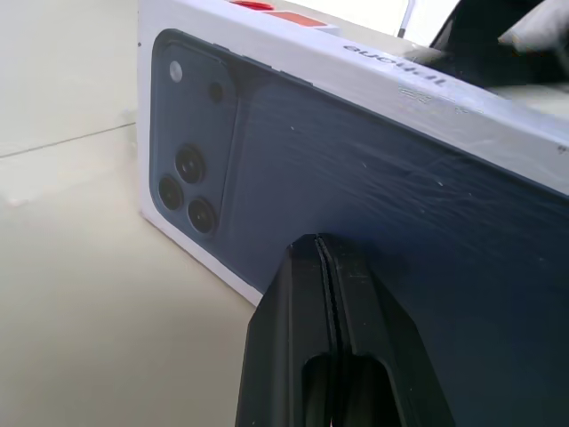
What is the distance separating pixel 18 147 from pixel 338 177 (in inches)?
7.71

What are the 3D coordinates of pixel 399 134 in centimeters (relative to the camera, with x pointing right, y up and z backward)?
(2.7, 1.9, -8.2)

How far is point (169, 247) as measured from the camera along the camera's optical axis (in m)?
0.149

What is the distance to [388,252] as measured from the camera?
9.1cm

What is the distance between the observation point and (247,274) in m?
0.127

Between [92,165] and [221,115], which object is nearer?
[221,115]

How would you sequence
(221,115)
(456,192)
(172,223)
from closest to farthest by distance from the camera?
(456,192)
(221,115)
(172,223)

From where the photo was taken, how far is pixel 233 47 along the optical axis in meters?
0.100

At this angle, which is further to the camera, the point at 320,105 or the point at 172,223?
the point at 172,223

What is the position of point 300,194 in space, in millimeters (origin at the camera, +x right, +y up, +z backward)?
(5, 6, -102)

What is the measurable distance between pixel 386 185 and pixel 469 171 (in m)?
0.019

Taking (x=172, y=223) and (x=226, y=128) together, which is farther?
(x=172, y=223)

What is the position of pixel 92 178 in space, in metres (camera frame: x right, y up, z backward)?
(-0.101, 0.020, -0.183)

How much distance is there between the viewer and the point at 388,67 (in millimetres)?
84

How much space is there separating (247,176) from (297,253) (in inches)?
1.68

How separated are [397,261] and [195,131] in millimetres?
78

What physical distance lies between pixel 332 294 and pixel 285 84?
5.8 centimetres

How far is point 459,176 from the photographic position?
0.077 metres

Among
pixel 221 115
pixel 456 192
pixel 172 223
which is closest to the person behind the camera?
pixel 456 192

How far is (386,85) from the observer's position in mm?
80

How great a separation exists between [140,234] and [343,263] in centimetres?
10.9

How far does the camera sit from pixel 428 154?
0.079 metres

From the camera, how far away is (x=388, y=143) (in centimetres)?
8.4
